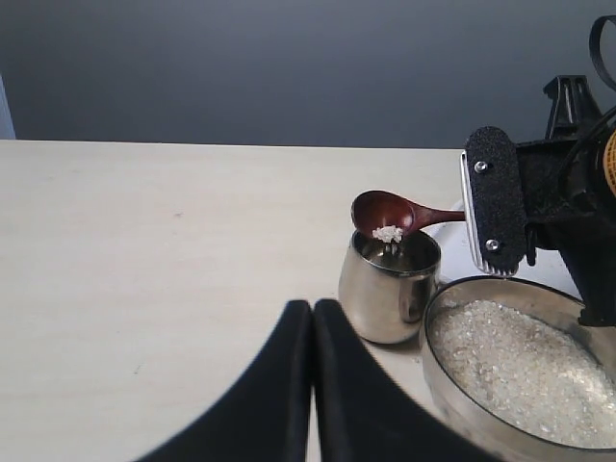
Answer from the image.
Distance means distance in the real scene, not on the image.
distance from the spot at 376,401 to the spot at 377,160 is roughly 672 mm
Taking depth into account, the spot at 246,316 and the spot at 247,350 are 38 mm apart.
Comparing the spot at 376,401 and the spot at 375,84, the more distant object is the spot at 375,84.
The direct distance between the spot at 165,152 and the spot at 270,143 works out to 346 mm.
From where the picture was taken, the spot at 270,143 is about 975 mm away.
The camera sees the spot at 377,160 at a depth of 729 mm.
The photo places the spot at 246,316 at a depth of 411 mm.
